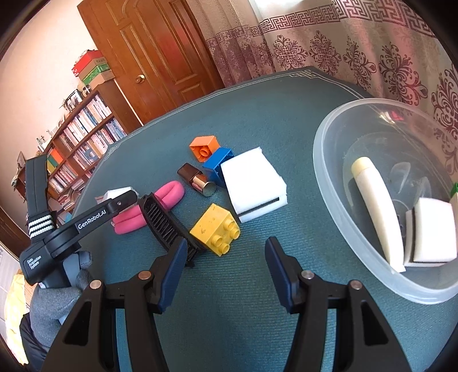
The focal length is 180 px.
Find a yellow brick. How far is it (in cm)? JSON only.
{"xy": [216, 232], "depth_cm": 13.0}
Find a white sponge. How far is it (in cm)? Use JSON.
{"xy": [252, 183], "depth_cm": 14.7}
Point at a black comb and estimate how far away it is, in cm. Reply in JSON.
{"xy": [167, 226], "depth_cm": 16.4}
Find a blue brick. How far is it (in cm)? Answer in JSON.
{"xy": [217, 164], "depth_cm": 17.6}
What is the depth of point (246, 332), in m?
0.10
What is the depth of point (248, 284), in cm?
12.3
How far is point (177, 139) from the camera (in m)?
0.33
